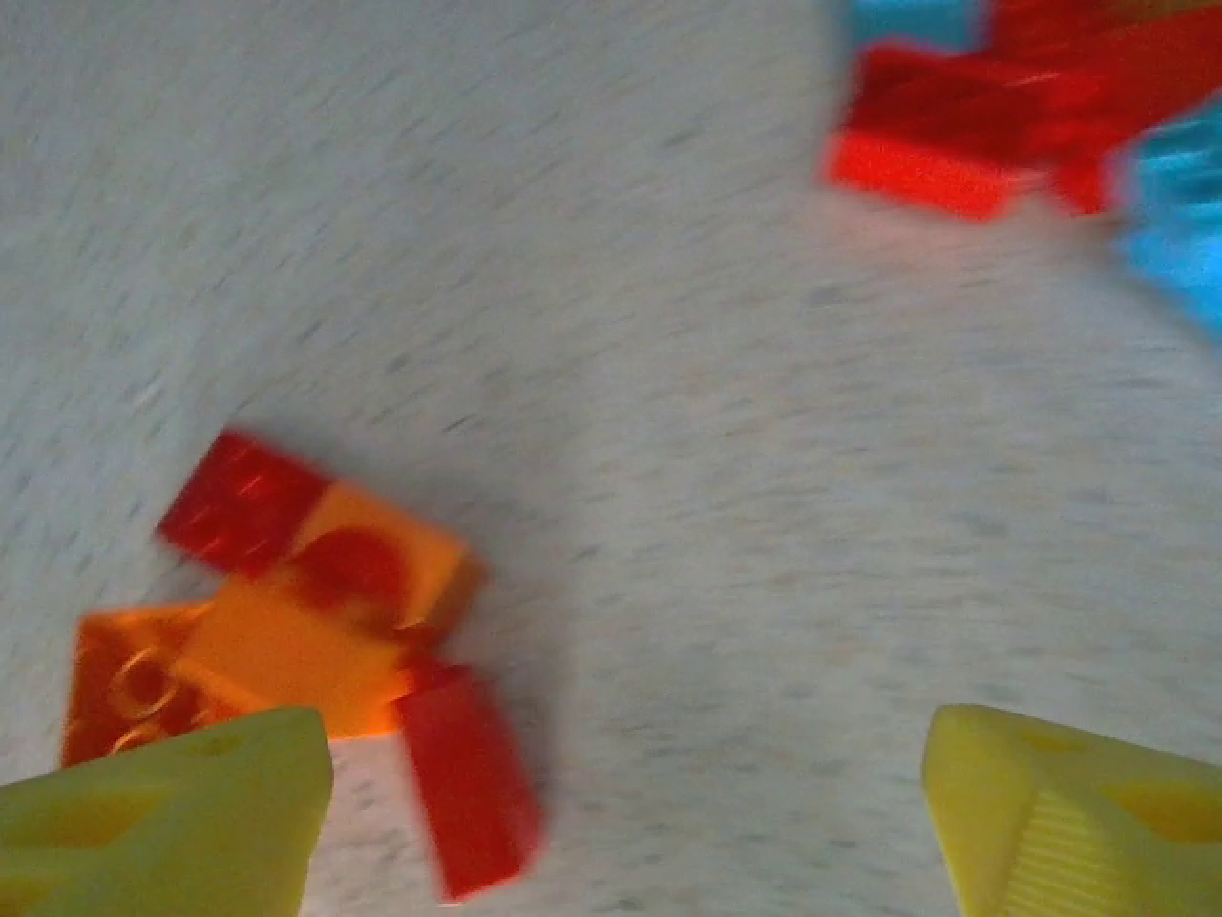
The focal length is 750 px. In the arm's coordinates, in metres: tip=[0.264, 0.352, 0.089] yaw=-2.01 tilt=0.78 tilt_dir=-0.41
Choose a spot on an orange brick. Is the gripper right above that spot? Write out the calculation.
Orange brick: at (409, 564)
Going straight down, the gripper lands at: (635, 730)
Gap right in the image ≈ -0.045 m
Gap up in the image ≈ 0.033 m
Image right, in the arm's axes = (cos(yaw), sin(yaw)) = (cos(-2.01), sin(-2.01)) = (-0.425, -0.905)
Image up, in the arm's axes = (-sin(yaw), cos(yaw)) = (0.905, -0.425)
Move = gap right × image right + gap up × image up = -0.045 × (-0.425, -0.905) + 0.033 × (0.905, -0.425) = (0.049, 0.027) m
Target = tip + move = (0.264, 0.352) + (0.049, 0.027) = (0.313, 0.379) m
Length of the move = √(0.049² + 0.027²) = 0.056 m
Lined up (within 0.02 m)? 0.056 ≥ 0.02, so no
